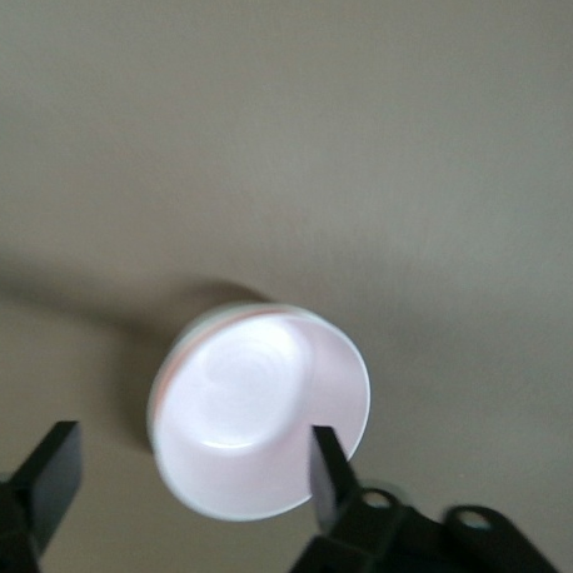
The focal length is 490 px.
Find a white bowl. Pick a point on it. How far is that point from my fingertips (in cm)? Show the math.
Where the fingertips would meet: at (194, 461), depth ≈ 16.4 cm
White bowl: at (253, 373), depth ≈ 26.5 cm
Forward = object depth - fingertip depth = 26.5 - 16.4 = 10.1 cm
Right of the fingertips ≈ 2.6 cm
Down from the fingertips ≈ -1.0 cm
Straight-line distance = sqrt(forward^2 + right^2 + down^2) = sqrt(10.1^2 + 2.6^2 + (-1.0)^2) = 10.5 cm
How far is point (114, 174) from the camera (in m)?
0.247
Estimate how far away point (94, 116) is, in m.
0.239
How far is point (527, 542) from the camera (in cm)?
9.8
